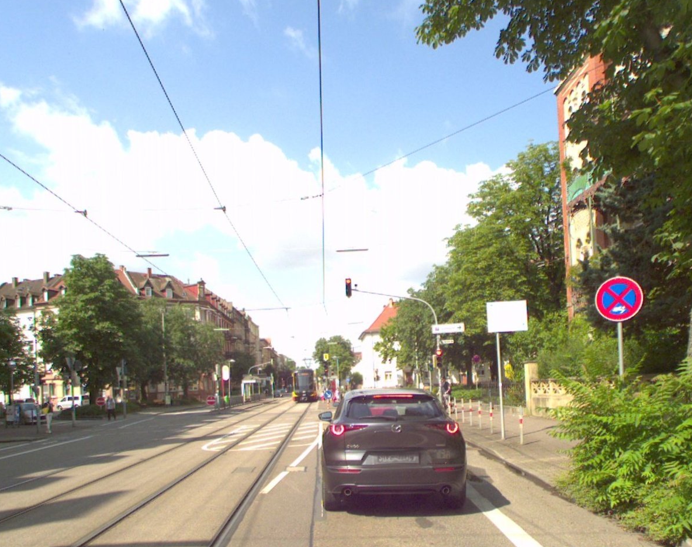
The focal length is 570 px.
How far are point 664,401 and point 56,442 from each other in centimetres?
2284

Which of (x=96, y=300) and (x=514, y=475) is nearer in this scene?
(x=514, y=475)

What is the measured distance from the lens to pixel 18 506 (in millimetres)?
7777

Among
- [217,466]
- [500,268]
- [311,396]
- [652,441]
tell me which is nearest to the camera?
[652,441]

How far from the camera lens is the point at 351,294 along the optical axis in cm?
2648

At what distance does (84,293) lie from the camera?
4686 centimetres

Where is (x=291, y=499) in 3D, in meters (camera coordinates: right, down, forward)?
(-0.73, 3.01, 7.25)

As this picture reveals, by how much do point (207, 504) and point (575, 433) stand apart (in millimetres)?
4926

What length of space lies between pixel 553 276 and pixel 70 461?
3196 centimetres

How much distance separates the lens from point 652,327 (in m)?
13.0

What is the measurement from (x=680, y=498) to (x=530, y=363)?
16.1 metres

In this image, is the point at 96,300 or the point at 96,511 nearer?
the point at 96,511

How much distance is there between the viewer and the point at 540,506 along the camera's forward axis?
6.71 metres

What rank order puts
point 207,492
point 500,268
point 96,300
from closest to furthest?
point 207,492
point 500,268
point 96,300

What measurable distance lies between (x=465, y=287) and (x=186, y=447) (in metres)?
24.4

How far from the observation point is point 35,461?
14.3 m

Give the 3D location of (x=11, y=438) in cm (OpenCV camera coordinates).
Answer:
(-1436, 701, 2376)

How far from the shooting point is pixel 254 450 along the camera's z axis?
13.5 m

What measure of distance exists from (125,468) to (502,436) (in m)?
9.04

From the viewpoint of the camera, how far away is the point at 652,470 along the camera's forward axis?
19.5 feet

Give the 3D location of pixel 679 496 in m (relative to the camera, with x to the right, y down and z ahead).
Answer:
(3.36, 2.20, 5.33)

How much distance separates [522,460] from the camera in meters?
11.0

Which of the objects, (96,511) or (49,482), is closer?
(96,511)
